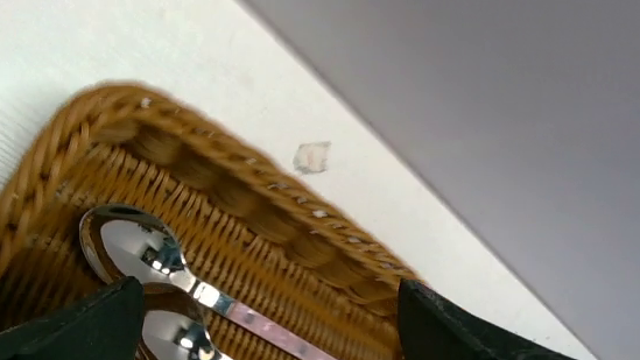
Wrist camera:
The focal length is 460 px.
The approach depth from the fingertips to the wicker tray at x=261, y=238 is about ten centimetres.
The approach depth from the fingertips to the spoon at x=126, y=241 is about five centimetres.
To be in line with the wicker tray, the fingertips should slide one centimetre left.
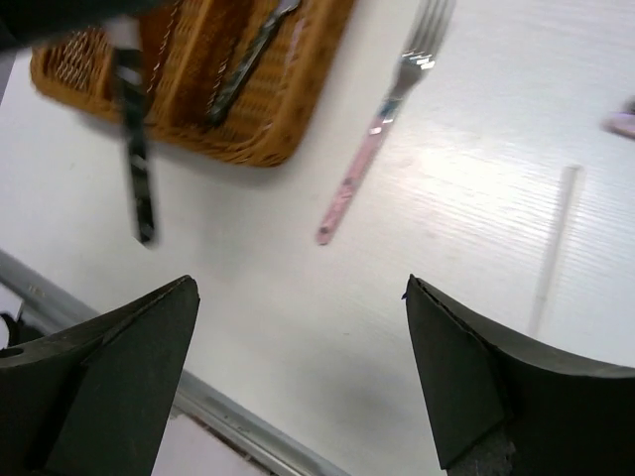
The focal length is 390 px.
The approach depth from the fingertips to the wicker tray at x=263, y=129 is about seventeen centimetres.
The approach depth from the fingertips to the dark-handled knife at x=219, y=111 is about twenty-four centimetres.
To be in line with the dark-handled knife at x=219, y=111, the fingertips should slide nine centimetres left.
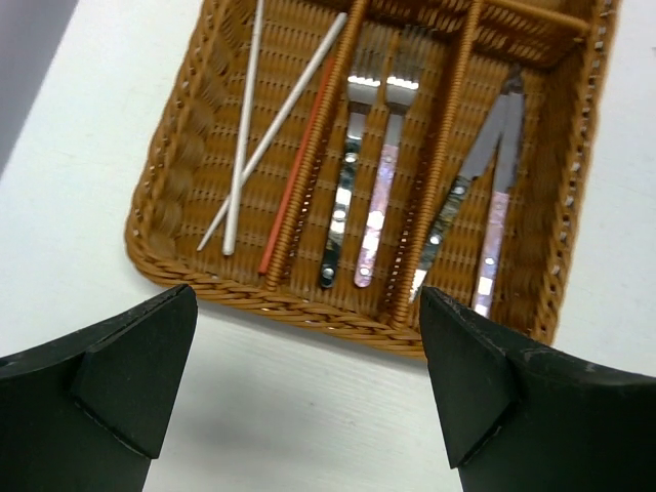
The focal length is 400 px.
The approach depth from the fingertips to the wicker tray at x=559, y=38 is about twenty-four centimetres.
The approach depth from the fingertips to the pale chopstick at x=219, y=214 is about fourteen centimetres.
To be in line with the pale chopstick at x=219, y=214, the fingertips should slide seven centimetres left.
